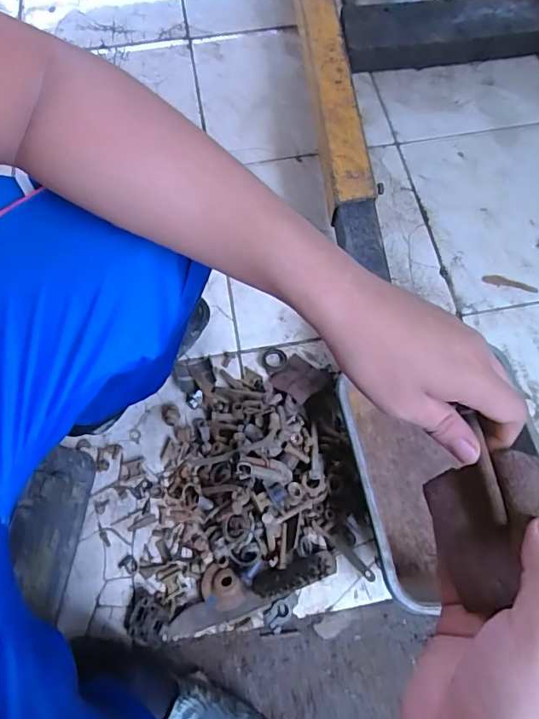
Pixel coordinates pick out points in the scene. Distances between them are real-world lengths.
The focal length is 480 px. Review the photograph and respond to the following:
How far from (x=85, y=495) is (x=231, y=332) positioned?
1.124ft

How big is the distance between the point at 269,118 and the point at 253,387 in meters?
0.58

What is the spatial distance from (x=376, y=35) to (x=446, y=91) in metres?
0.21

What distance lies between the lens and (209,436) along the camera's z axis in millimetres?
791

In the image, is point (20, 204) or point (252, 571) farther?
point (252, 571)

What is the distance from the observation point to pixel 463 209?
922 millimetres

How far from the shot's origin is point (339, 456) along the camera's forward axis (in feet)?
2.54

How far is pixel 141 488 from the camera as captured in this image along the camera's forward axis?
0.78m

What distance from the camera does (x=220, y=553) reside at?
0.73 m

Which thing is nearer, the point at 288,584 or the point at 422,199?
the point at 288,584

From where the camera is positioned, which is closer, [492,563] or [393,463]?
[492,563]

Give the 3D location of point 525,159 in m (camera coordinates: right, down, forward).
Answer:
(0.523, -0.411, 0.935)

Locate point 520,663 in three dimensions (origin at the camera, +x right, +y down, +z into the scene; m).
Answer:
(0.113, 0.134, 0.237)

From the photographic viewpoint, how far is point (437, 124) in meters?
0.97

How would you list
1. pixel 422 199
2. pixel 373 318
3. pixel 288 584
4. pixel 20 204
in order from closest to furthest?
pixel 373 318 < pixel 20 204 < pixel 288 584 < pixel 422 199

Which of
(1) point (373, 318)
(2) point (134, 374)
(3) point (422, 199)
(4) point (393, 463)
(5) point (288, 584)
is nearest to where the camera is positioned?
(1) point (373, 318)

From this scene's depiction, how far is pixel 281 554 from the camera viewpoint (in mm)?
732

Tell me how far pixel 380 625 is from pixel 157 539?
1.114ft

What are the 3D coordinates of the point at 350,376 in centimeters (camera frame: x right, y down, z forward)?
(5.2, 0.9, 31.0)

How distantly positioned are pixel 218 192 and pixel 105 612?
2.208ft

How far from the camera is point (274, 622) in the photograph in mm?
727

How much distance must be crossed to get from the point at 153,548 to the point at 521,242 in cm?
83.4

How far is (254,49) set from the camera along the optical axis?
1044 mm
